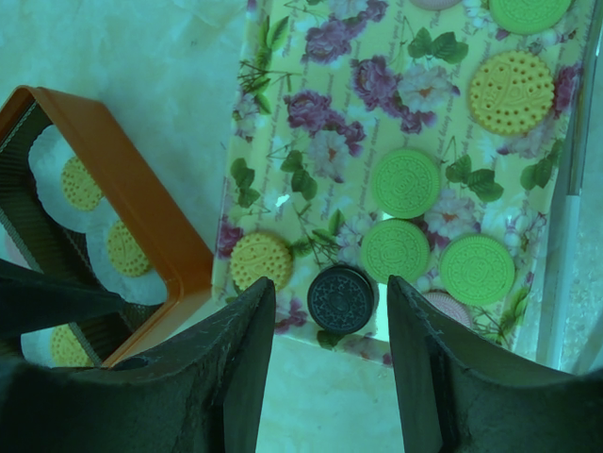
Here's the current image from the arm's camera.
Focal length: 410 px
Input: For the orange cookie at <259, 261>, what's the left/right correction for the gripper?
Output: 2.2 inches to the left
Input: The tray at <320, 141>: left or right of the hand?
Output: Left
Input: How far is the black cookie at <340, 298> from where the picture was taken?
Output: About 10.9 inches
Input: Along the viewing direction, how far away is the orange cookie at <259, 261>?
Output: About 11.6 inches
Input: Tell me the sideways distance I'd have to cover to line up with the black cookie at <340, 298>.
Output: 0.1 inches to the right
